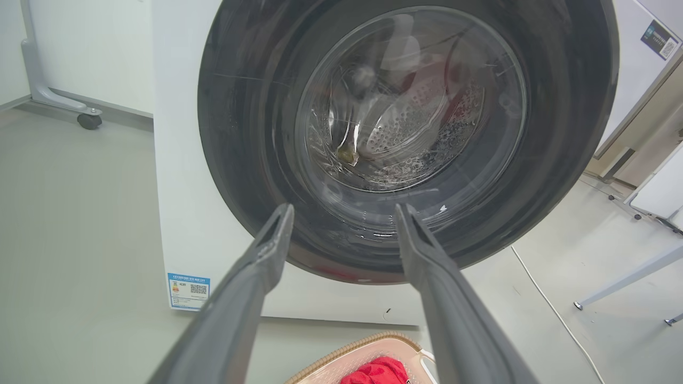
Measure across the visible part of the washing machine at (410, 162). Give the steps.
True size ≈ 55.8 cm
Endpoints: (157, 162), (587, 162)
Apparent size = 587 - 157 = 430 px
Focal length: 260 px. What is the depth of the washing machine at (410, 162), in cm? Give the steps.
Depth = focal length × true size / apparent size = 260 × 55.8 / 430 = 33.7 cm
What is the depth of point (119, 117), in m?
0.846
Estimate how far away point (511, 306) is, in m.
0.974
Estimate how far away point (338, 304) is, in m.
0.569
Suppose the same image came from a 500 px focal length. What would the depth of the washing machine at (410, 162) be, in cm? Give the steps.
Depth = focal length × true size / apparent size = 500 × 55.8 / 430 = 64.9 cm
